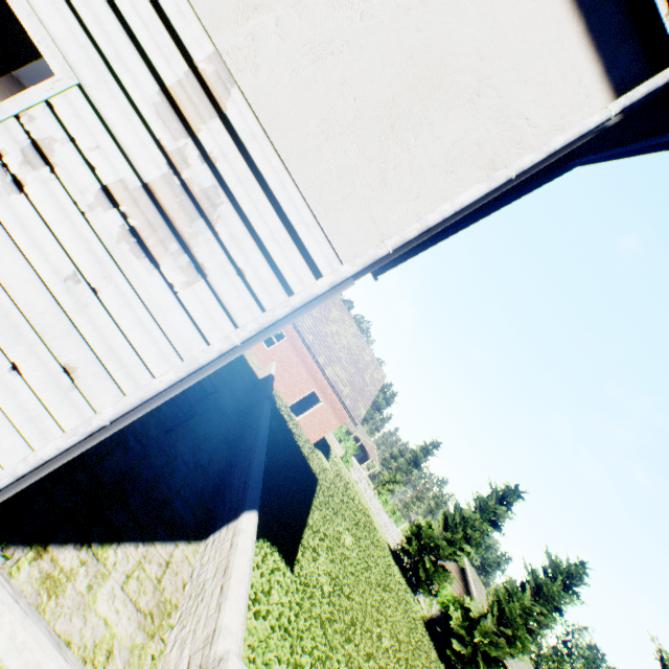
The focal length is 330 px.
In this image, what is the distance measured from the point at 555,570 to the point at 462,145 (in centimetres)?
2726

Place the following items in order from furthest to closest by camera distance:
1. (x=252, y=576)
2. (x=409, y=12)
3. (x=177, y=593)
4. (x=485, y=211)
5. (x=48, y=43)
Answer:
(x=485, y=211) → (x=252, y=576) → (x=177, y=593) → (x=409, y=12) → (x=48, y=43)

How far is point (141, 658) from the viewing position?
3229 millimetres

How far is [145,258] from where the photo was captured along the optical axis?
2371 millimetres

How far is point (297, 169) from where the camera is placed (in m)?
2.50

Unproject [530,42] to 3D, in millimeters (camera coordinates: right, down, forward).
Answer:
(1595, -2378, 2723)

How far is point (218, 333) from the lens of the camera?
97.5 inches

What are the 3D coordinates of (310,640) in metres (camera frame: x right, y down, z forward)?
(-0.48, 6.20, 6.79)

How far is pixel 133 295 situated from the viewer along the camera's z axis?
2.37 meters

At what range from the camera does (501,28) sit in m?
2.68

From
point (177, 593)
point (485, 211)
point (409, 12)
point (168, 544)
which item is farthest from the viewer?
point (485, 211)

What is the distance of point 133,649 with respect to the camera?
3199mm

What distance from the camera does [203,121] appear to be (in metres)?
2.38

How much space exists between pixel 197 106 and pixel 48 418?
2.43m

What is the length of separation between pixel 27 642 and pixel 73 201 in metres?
3.18

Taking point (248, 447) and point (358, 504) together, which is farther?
point (358, 504)

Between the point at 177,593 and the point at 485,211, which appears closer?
the point at 177,593

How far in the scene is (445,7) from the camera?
2.60 metres

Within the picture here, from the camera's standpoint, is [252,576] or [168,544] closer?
[168,544]

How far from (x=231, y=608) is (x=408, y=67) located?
532 cm

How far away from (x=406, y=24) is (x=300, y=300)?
2272 millimetres

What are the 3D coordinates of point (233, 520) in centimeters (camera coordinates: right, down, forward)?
(-158, 291, 524)

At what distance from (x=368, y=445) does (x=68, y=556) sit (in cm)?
8065
